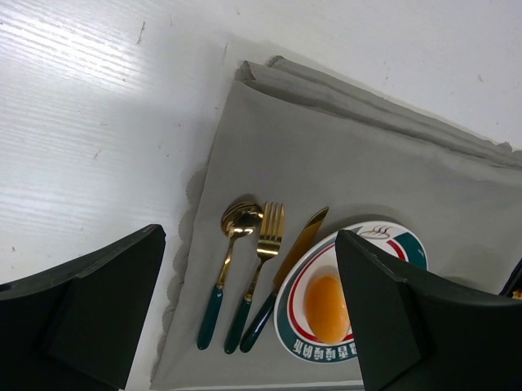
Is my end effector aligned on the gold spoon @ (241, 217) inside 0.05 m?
no
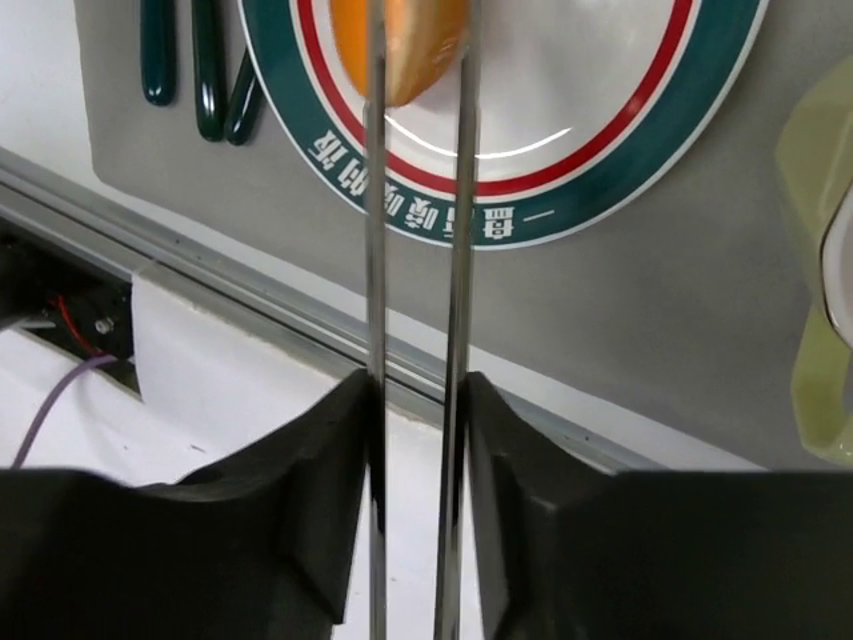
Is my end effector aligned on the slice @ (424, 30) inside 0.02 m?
no
